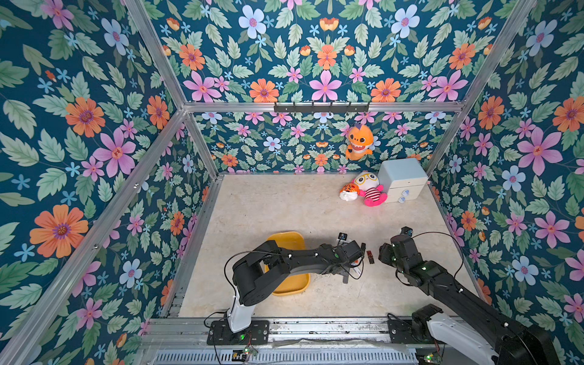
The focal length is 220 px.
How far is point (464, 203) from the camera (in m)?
0.98
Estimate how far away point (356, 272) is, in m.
0.88
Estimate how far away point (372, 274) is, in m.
0.89
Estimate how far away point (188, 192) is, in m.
1.04
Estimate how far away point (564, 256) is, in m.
0.60
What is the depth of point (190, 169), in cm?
105.2
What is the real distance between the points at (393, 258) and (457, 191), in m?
0.55
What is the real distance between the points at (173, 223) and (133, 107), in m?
0.45
